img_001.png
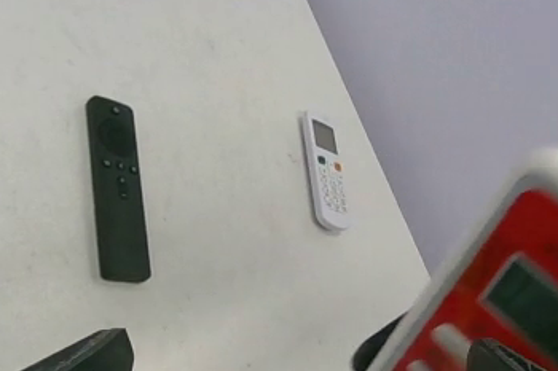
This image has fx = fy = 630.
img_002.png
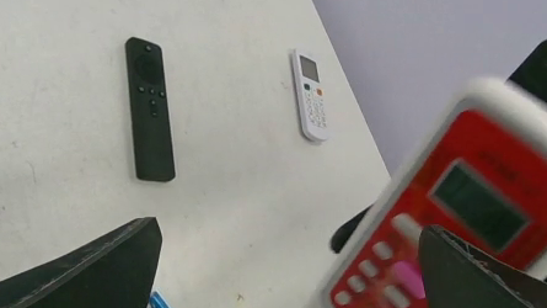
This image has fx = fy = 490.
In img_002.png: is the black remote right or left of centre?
left
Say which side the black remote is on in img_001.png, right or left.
left
